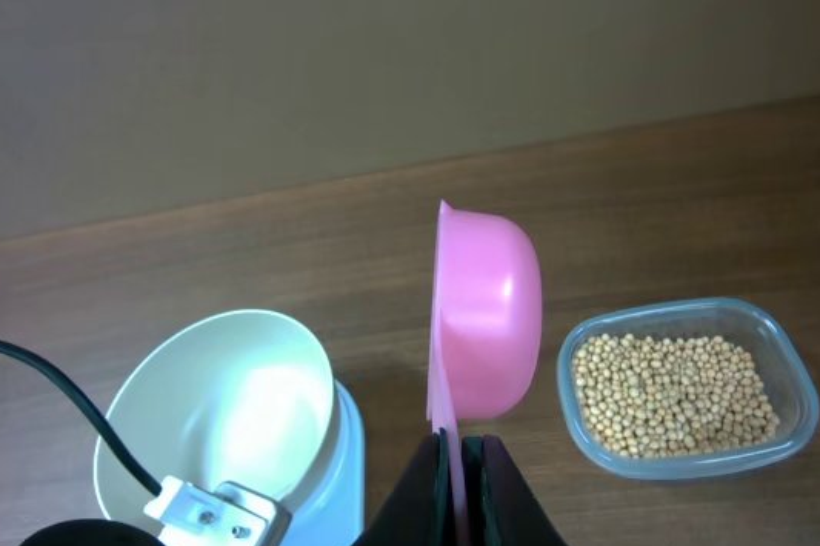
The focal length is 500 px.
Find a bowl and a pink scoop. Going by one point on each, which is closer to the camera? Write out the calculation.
Bowl: pixel (730, 317), depth ≈ 37.0 cm
Pink scoop: pixel (486, 322), depth ≈ 10.3 cm
Depths: 10.3 < 37.0
Closer to the camera: pink scoop
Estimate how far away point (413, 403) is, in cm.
43.4
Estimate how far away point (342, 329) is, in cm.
48.9
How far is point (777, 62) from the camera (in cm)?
55.1
